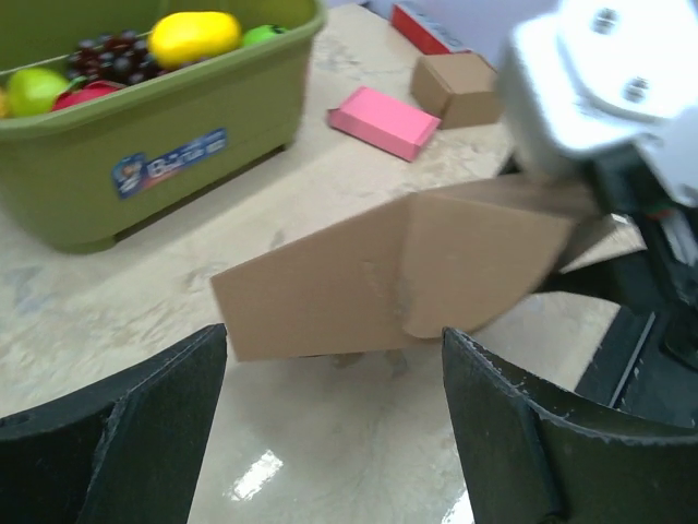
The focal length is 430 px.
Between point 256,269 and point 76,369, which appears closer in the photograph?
point 256,269

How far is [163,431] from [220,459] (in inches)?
10.49

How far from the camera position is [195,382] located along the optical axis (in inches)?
4.63

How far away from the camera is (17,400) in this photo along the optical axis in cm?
33.2

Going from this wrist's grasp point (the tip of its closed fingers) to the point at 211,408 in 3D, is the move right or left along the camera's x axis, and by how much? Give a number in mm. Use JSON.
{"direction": "left", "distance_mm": 37}

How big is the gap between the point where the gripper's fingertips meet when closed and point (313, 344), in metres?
0.086

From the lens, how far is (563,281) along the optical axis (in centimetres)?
20.1

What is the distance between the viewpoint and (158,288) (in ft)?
1.343

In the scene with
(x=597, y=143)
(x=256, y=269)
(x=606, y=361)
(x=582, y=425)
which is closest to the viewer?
(x=582, y=425)

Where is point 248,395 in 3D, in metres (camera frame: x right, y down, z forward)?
(-0.092, 0.111, 0.363)

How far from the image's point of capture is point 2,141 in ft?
0.937

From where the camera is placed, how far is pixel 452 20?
2.652 feet

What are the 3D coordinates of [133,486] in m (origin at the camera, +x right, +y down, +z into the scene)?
(-0.045, 0.044, 0.085)

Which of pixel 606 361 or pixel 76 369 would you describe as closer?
pixel 76 369

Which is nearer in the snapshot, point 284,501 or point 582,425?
point 582,425

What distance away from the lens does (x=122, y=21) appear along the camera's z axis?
53.3 cm

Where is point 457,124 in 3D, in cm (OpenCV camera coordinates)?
(15.5, -21.4, 64.6)

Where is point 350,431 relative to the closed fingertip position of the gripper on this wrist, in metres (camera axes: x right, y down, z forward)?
(0.004, 0.116, 0.211)

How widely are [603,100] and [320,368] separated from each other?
13.00 inches

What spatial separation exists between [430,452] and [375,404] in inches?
2.38

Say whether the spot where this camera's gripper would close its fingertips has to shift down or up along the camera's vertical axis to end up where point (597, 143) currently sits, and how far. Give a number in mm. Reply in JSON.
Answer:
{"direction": "up", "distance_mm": 54}

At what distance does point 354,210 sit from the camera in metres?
0.514

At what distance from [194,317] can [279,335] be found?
193 millimetres

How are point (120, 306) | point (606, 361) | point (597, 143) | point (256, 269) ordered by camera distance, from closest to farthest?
1. point (597, 143)
2. point (256, 269)
3. point (120, 306)
4. point (606, 361)

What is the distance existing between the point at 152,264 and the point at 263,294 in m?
0.244

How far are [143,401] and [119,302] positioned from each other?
35.3cm

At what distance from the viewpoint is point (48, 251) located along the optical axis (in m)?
0.413
